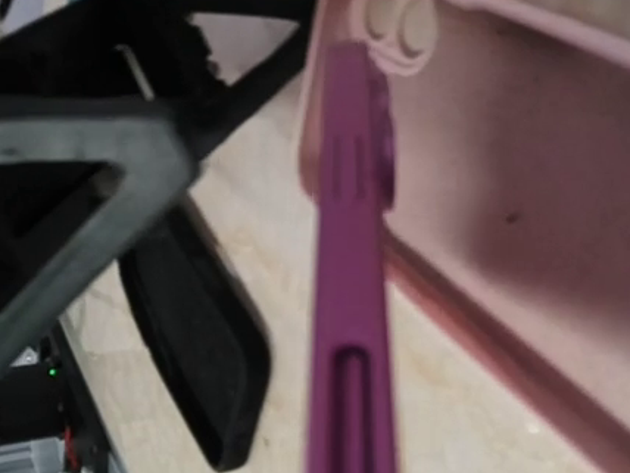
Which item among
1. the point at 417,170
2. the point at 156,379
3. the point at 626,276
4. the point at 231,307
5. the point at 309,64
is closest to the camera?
the point at 626,276

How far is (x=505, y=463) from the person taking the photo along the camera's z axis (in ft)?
0.58

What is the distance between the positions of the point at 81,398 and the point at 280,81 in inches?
15.80

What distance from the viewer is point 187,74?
0.24 meters

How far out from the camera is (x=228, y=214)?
303 millimetres

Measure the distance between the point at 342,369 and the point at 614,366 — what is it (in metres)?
0.09

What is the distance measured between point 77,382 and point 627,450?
1.668ft

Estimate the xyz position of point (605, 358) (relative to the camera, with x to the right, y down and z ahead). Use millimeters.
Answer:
(56, 24, 139)

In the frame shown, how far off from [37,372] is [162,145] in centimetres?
51.0

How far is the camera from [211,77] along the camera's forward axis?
0.835 ft

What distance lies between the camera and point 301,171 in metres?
0.23

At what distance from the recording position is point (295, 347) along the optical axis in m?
0.26

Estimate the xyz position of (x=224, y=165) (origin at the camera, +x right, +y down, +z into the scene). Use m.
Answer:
(-0.037, -0.029, 0.304)

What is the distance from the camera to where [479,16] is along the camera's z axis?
16.5 centimetres

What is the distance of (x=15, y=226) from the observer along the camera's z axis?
0.579 ft

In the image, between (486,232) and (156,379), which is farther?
(156,379)

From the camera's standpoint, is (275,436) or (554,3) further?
(275,436)

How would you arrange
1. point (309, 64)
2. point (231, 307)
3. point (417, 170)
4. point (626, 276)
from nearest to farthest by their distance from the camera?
1. point (626, 276)
2. point (417, 170)
3. point (309, 64)
4. point (231, 307)

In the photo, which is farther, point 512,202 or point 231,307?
point 231,307

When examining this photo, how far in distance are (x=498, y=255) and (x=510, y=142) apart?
0.083ft

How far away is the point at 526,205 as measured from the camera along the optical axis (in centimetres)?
15.5

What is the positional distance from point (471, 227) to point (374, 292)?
102 mm

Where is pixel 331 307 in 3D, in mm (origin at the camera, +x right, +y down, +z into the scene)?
(2, 7, 73)
